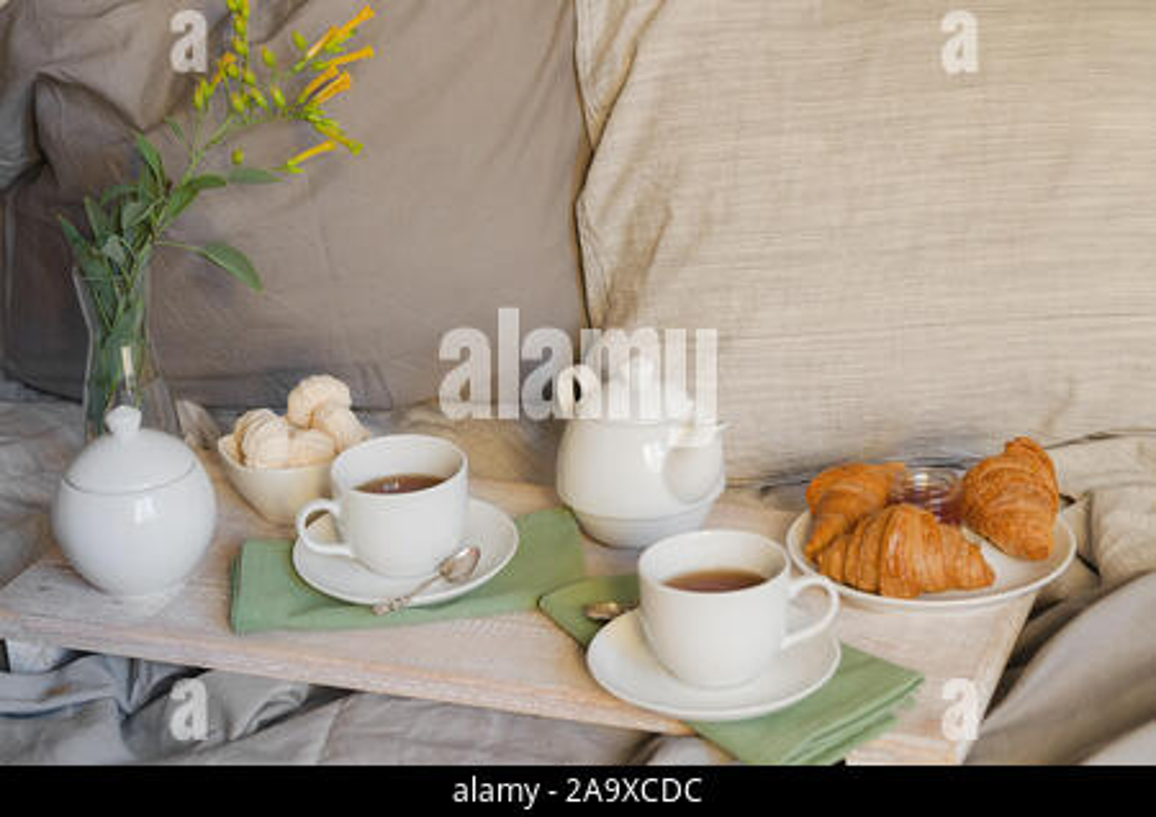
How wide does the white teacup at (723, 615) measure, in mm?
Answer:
~94 mm
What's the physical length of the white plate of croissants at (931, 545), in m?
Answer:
~0.186 m
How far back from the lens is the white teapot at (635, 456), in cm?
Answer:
~137.4 cm
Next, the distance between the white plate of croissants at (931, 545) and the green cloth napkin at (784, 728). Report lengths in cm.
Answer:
~17.6 cm
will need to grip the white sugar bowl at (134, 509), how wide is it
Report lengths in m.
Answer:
~0.108 m
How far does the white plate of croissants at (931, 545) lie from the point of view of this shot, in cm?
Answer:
~129.2 cm
